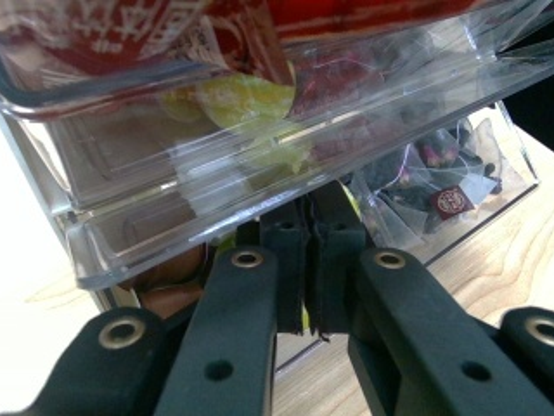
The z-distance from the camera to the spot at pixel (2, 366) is 203 mm.
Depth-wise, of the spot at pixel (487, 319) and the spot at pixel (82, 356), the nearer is the spot at pixel (82, 356).
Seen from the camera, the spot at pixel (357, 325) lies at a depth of 78 mm.
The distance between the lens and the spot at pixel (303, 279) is 88 mm.
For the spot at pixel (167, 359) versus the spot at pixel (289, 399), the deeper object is the spot at pixel (289, 399).
